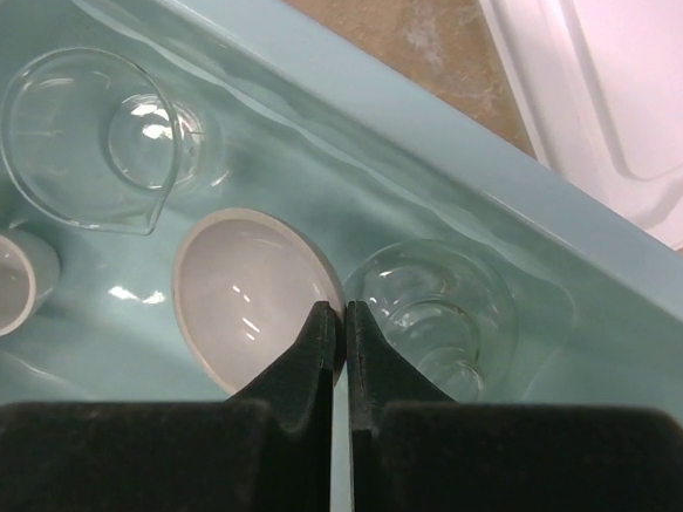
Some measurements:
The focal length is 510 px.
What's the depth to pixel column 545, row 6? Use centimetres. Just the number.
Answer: 21.6
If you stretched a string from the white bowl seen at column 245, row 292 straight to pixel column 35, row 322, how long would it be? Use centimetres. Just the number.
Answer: 14.6
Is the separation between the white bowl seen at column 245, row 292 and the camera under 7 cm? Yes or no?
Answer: No.
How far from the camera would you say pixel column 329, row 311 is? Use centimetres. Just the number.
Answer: 13.1
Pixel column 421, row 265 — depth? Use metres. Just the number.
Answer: 0.199
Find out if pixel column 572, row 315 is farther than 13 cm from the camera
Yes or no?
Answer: Yes.
